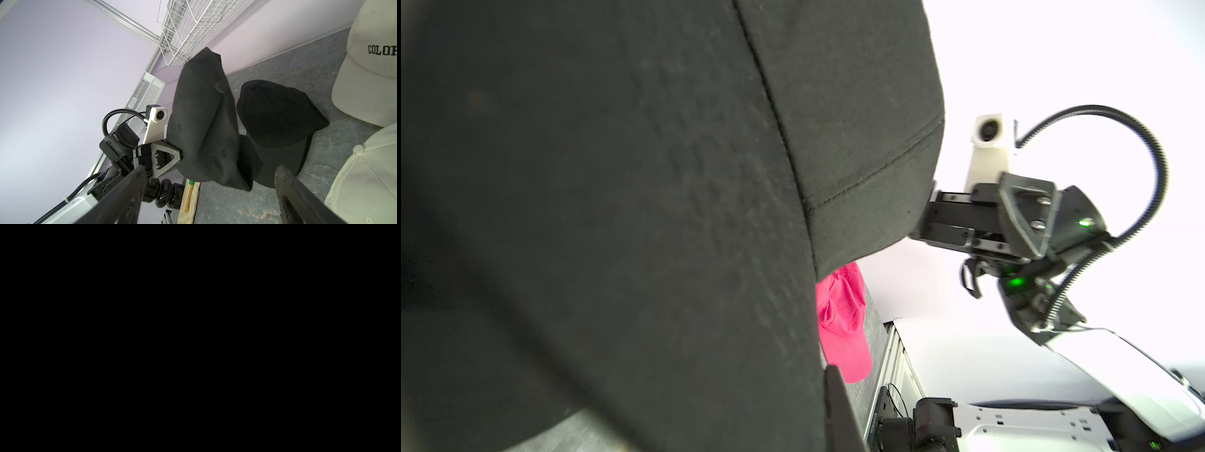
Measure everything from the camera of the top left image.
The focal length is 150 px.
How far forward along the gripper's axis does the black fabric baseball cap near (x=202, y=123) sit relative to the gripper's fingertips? 74 mm
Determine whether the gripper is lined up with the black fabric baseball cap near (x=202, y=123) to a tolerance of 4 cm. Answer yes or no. yes
